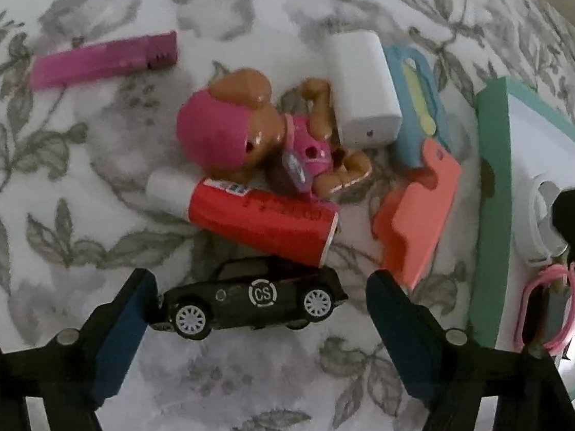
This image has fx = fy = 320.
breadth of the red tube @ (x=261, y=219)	0.019 metres
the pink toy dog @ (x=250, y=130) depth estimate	0.111 metres
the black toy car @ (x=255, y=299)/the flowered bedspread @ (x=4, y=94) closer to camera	The black toy car
